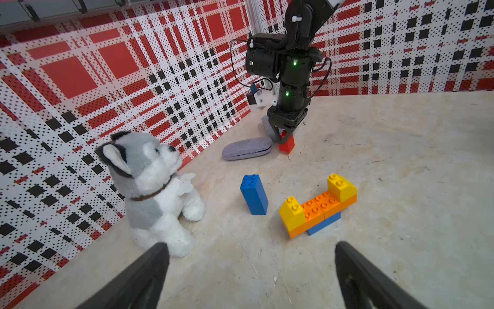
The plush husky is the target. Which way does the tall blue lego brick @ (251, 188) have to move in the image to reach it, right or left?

left

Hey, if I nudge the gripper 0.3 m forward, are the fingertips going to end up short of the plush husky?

no

